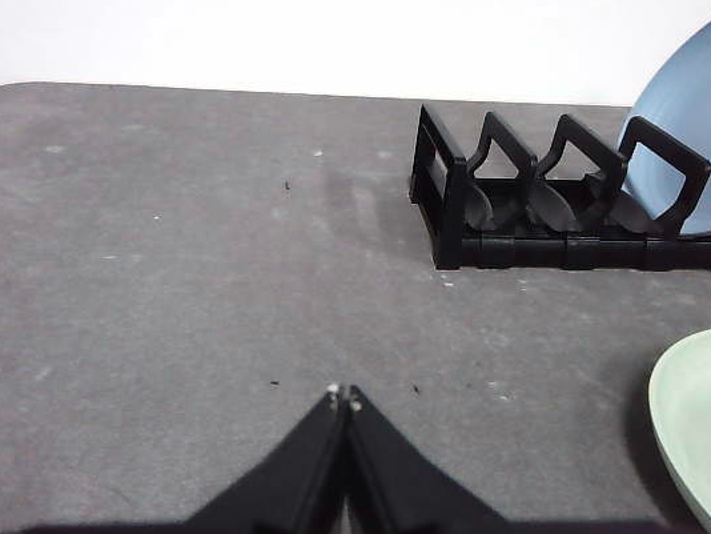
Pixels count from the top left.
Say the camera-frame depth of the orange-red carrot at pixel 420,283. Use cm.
I can't find the orange-red carrot in this picture.

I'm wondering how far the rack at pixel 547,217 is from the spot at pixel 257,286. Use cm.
about 21.9 cm

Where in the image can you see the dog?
I can't see the dog here.

